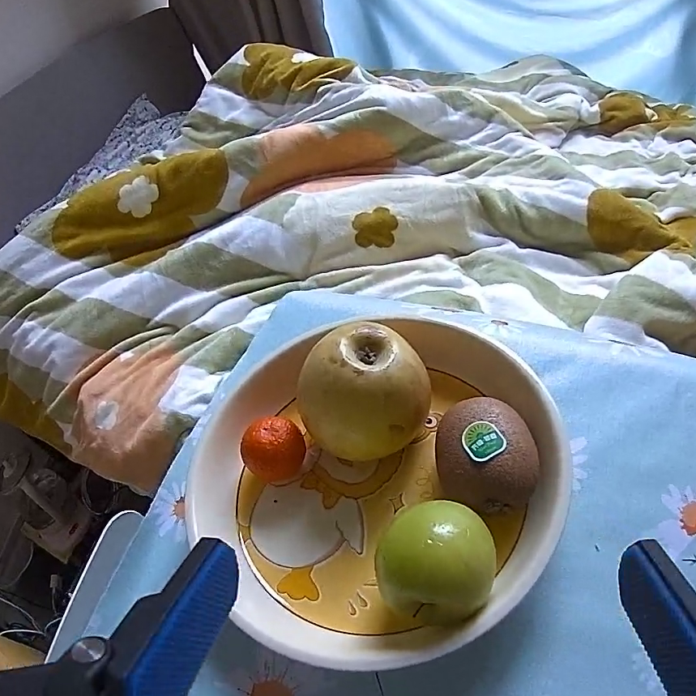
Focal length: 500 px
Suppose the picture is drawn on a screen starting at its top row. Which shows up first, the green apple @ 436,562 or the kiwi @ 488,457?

the kiwi

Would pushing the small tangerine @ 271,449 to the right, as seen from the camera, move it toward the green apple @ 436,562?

yes

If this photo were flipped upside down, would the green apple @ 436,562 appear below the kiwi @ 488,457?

no

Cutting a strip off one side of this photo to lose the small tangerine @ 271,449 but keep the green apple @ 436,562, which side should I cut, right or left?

left

